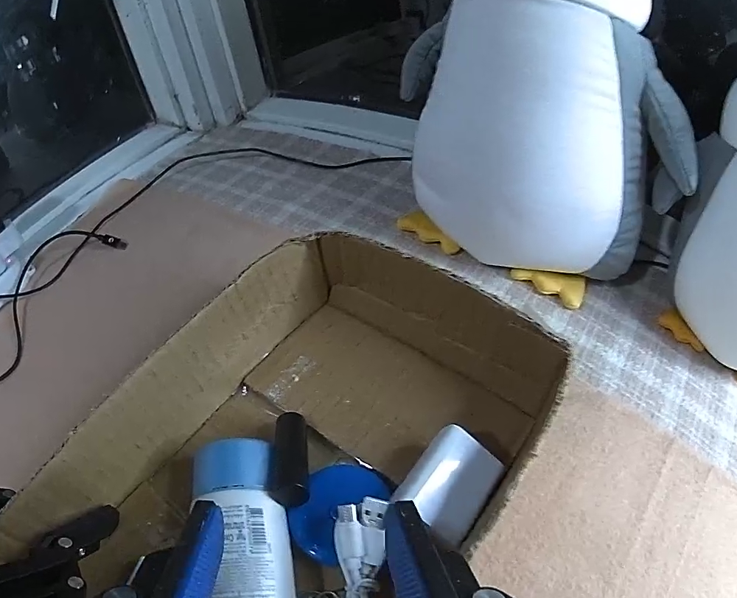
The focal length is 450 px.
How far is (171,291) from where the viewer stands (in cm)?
33.4

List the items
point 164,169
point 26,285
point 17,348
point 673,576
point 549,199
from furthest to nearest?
point 164,169, point 26,285, point 17,348, point 549,199, point 673,576

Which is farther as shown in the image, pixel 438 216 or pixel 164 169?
pixel 164 169

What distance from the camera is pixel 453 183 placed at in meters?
0.301

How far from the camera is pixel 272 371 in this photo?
0.863 ft

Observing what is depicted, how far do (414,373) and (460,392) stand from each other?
0.029 metres

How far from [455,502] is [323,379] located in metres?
0.110

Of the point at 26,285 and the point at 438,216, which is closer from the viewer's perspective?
the point at 438,216

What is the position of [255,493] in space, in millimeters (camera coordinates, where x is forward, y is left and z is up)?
(186, 50, -87)

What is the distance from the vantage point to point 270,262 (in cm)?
25.4

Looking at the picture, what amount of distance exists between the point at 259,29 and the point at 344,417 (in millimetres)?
501

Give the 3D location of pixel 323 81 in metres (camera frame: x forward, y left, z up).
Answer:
(0.518, 0.046, 0.273)

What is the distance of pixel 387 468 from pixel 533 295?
0.169m

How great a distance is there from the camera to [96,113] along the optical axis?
0.475 metres

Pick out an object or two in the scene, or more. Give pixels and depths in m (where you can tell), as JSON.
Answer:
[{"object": "white cable", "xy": [360, 591]}, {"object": "white power bank", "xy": [449, 481], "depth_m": 0.183}, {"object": "blue cap", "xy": [233, 465], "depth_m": 0.195}, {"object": "cardboard box", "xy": [456, 311], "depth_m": 0.238}]

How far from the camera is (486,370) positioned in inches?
9.62

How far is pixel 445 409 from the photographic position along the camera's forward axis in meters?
0.240

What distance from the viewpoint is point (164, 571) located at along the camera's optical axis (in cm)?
7.3
